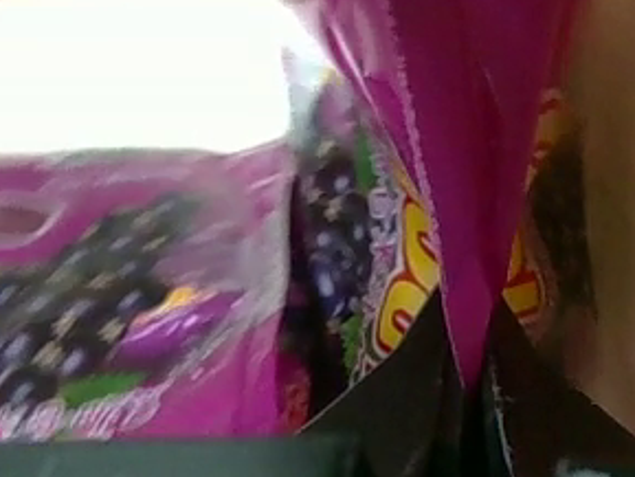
Which is at less depth: the spot at column 253, row 464 or the spot at column 469, row 374?
Answer:
the spot at column 253, row 464
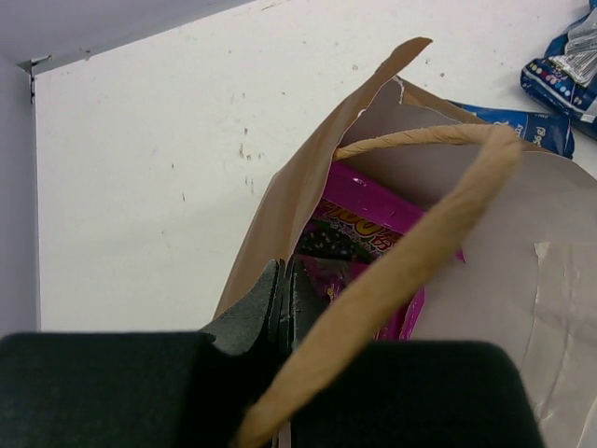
Which is at less depth: the spot at column 380, row 199 or the spot at column 104, row 325?
Answer:
the spot at column 380, row 199
